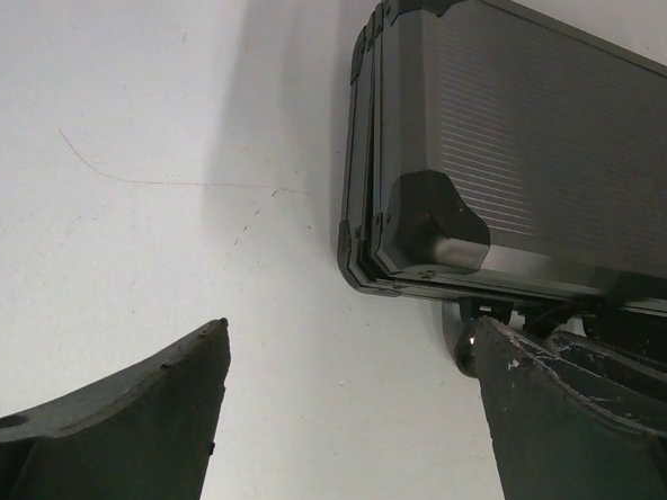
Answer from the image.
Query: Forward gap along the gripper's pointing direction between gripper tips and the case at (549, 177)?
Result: 6.8 inches
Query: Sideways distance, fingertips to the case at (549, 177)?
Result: 5.1 inches right
